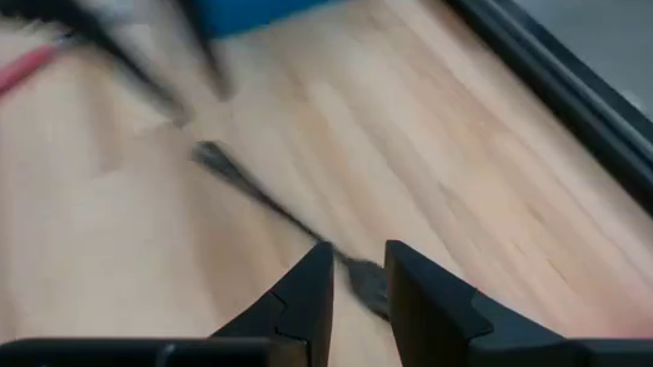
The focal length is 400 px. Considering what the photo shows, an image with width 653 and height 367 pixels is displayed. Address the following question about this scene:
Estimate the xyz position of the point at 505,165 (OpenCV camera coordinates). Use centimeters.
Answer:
(12.6, -1.3, 27.7)

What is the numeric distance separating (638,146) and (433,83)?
0.144m

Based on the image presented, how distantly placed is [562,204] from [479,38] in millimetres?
161

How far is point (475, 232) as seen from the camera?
253 mm

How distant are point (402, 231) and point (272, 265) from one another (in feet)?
0.280

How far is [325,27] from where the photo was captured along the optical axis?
35.1cm

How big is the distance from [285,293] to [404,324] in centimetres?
3.3

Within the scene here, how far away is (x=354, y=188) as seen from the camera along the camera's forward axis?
0.272 metres

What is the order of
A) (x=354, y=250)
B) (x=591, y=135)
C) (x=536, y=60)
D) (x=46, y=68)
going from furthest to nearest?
1. (x=46, y=68)
2. (x=536, y=60)
3. (x=591, y=135)
4. (x=354, y=250)

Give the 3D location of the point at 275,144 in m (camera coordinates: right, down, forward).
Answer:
(-0.038, -0.029, 0.292)

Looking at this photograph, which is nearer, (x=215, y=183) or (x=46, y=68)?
(x=215, y=183)

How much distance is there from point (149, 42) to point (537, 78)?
1.060 feet

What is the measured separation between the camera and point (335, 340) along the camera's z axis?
22.4 centimetres

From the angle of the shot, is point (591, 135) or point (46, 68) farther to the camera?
point (46, 68)

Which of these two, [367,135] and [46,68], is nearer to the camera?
[367,135]

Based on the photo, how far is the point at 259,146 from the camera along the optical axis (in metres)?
0.291

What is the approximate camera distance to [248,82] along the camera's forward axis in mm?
322

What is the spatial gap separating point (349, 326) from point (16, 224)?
0.765 feet

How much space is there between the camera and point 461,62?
32.6 centimetres

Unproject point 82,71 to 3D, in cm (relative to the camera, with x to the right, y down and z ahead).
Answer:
(-20.8, -9.5, 33.4)

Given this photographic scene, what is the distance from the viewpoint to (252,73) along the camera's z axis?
12.85 inches

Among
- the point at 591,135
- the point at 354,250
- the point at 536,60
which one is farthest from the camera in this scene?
the point at 536,60

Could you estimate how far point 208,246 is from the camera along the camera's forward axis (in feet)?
0.832
